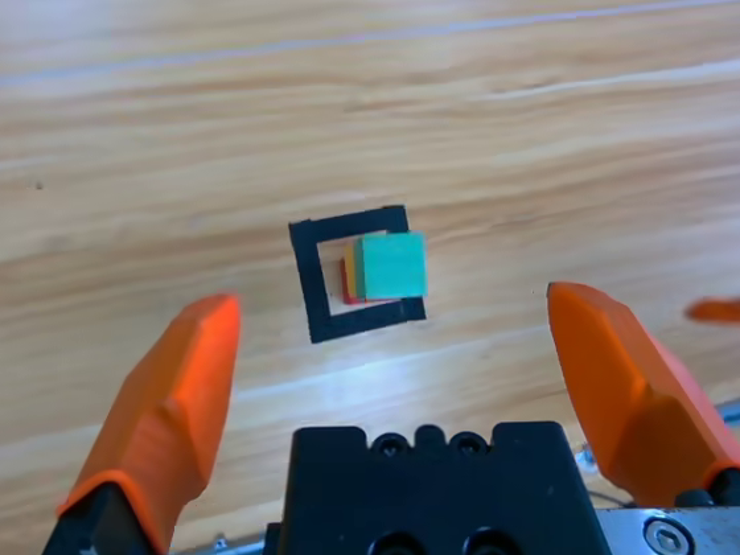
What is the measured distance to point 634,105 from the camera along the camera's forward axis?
50.3 centimetres

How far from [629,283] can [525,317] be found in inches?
4.36

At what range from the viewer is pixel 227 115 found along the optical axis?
43.7 cm

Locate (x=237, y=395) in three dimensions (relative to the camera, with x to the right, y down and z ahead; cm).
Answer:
(-10.8, 9.6, 42.2)

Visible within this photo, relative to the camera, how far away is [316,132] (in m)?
0.448

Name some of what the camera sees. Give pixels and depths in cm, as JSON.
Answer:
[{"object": "square", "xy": [305, 279], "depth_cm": 43.8}, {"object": "green cube", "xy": [395, 264], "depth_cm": 35.7}]

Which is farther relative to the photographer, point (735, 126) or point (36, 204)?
point (735, 126)

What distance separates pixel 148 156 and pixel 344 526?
421 millimetres

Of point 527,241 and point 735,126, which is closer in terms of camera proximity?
point 527,241

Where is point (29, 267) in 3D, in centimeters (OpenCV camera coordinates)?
(-26.8, -0.8, 40.2)

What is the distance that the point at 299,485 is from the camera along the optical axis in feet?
0.231

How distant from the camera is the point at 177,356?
0.349 feet

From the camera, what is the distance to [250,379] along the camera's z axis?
0.425 meters

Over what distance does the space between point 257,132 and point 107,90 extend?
125 mm

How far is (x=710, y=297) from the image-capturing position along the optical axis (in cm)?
50.3

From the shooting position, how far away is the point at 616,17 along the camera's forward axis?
505 millimetres

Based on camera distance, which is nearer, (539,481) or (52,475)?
(539,481)
